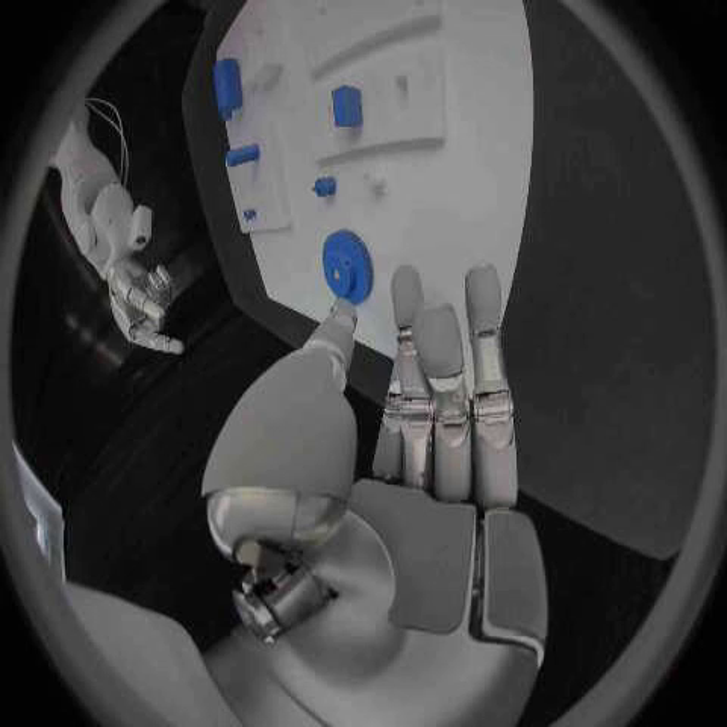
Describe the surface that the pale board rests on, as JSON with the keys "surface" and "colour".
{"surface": "flat tabletop", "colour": "dark grey"}
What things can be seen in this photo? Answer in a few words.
Robot hands, blue parts, a pale board, a dark table
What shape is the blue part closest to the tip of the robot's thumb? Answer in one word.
Round
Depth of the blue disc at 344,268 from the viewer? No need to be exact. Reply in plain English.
About 19 cm.
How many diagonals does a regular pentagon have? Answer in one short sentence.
A regular pentagon has five diagonals.
